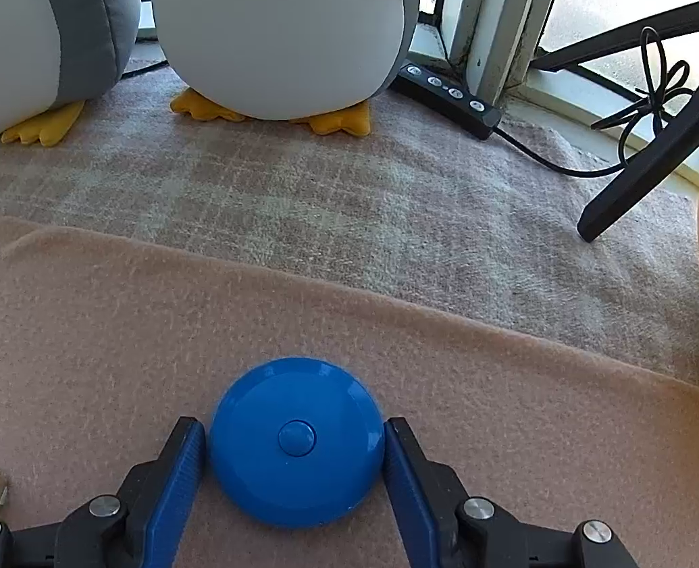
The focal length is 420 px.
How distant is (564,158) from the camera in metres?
0.210

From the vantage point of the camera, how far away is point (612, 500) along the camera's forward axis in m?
0.117

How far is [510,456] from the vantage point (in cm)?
12.3

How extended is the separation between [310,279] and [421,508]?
9.1 centimetres

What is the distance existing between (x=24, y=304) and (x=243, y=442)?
11.0cm

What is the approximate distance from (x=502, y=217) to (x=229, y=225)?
11.9 cm

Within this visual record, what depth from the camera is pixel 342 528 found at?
0.351 feet

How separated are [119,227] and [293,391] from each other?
10.6 centimetres

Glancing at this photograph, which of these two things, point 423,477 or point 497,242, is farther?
point 497,242

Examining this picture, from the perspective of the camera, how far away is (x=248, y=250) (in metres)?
0.155

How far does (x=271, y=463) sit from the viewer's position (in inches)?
4.04

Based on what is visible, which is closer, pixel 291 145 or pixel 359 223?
pixel 359 223

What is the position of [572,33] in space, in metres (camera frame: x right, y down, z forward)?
(0.154, -0.167, 0.213)

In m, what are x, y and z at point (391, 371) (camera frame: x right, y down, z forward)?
(0.014, 0.028, 0.135)

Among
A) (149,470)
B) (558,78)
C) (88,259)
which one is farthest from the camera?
(558,78)

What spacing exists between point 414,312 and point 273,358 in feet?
0.169

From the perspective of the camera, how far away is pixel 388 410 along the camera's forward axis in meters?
0.128

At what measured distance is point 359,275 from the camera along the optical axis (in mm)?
155

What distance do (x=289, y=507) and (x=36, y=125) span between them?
0.241 meters

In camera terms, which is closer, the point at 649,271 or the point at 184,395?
the point at 184,395

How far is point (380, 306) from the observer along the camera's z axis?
0.146 meters

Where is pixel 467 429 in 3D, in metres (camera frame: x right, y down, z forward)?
(0.040, 0.046, 0.127)

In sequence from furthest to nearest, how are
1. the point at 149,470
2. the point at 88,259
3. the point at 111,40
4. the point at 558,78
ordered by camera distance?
1. the point at 558,78
2. the point at 111,40
3. the point at 88,259
4. the point at 149,470
